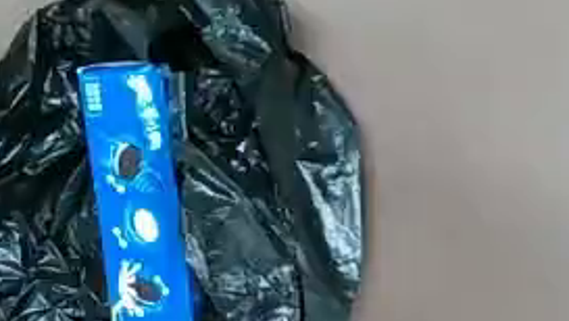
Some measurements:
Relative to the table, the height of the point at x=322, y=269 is 54 mm.
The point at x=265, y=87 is 90 mm above the table.
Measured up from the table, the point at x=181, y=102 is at 111 mm.
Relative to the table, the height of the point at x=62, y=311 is 15 mm.
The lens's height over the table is 554 mm.
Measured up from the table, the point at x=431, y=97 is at 0 mm.
